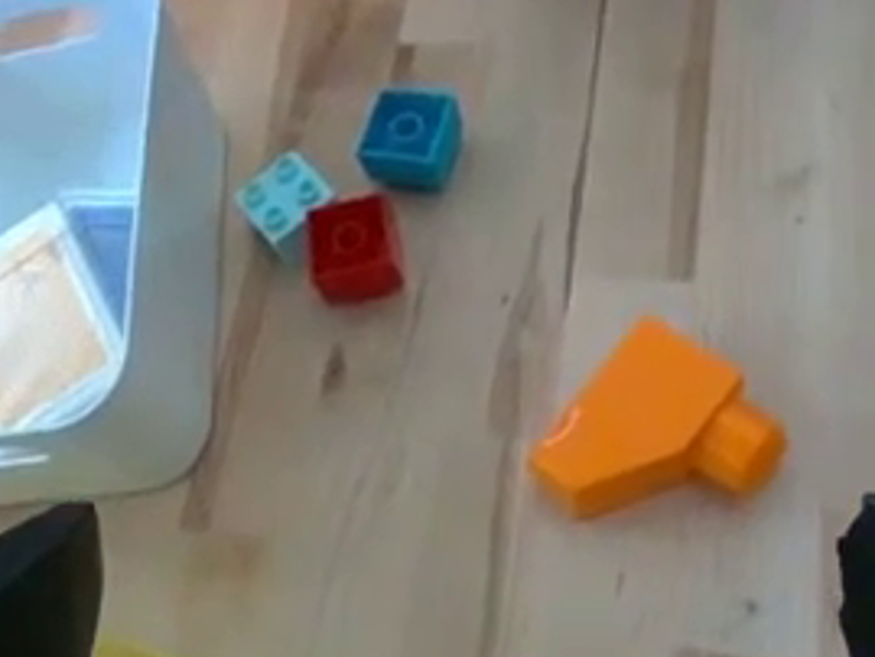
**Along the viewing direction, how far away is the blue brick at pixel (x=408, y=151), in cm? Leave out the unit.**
41.0

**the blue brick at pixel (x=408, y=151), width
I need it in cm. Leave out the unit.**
3.9

